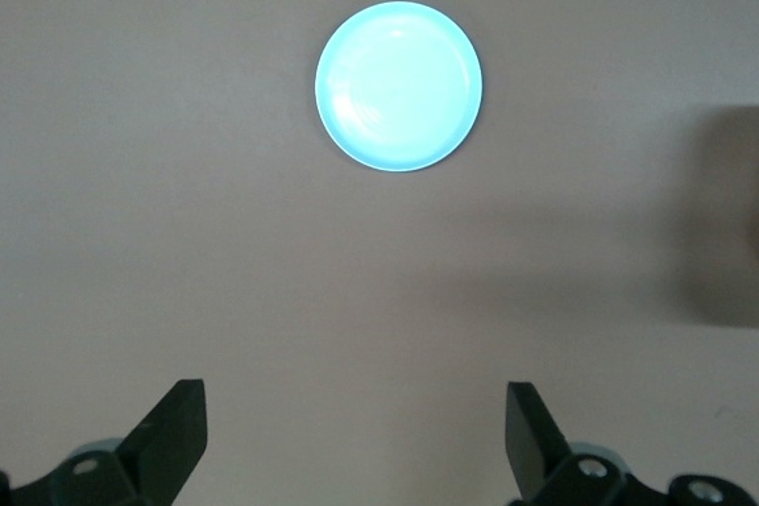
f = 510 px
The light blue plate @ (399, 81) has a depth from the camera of 0.58 metres.
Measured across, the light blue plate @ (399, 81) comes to 0.19 metres.
